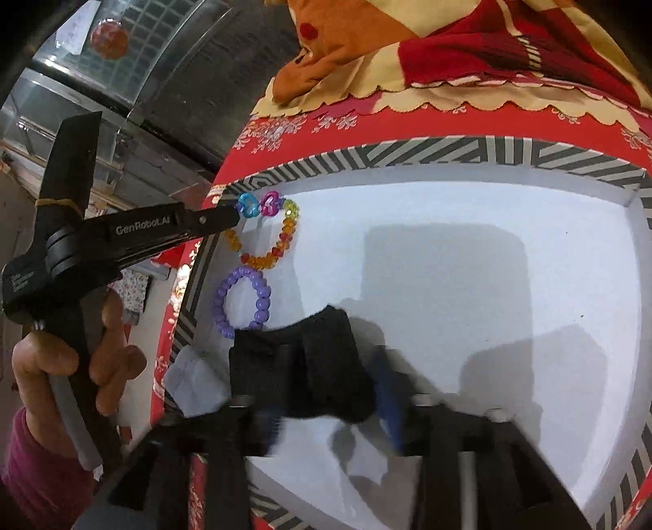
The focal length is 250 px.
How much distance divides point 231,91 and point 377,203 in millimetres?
707

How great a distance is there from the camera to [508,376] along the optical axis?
91 mm

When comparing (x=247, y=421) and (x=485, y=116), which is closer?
(x=247, y=421)

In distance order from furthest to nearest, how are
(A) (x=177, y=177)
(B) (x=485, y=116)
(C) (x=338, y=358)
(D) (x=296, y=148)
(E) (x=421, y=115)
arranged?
(A) (x=177, y=177) > (D) (x=296, y=148) > (E) (x=421, y=115) > (B) (x=485, y=116) > (C) (x=338, y=358)

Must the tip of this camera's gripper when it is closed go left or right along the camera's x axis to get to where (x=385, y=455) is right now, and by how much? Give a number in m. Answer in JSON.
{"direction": "right", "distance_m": 0.029}

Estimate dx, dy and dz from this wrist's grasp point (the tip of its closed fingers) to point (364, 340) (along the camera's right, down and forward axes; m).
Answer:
(0.018, -0.008, 0.008)

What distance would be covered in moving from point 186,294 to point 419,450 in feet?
0.694

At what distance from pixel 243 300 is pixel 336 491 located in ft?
0.527

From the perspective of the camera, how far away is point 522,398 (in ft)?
0.272

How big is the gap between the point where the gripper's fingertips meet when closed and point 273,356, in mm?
33

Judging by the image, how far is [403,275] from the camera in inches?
5.30

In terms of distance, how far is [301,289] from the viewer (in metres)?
0.171

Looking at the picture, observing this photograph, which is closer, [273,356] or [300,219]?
[273,356]

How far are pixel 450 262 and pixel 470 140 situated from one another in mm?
67

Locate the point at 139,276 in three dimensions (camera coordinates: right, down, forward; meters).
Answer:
(-2.398, -0.164, 2.520)

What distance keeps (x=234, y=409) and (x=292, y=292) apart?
103 millimetres

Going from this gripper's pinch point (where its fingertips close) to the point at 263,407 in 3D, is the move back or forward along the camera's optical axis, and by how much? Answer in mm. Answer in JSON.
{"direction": "back", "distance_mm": 44}

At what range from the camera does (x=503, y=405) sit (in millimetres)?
87

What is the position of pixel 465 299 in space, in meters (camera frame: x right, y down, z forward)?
(0.068, 0.005, 0.113)

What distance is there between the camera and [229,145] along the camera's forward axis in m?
0.800

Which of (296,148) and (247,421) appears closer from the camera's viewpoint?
(247,421)

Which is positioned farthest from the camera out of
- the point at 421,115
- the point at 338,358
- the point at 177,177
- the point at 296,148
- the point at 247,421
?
the point at 177,177

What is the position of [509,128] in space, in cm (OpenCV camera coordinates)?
(13.0, -11.6, 11.8)

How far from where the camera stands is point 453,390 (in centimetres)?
10.4

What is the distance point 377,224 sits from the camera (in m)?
0.152

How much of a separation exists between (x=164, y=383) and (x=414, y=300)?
0.207 meters

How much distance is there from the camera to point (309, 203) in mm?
190
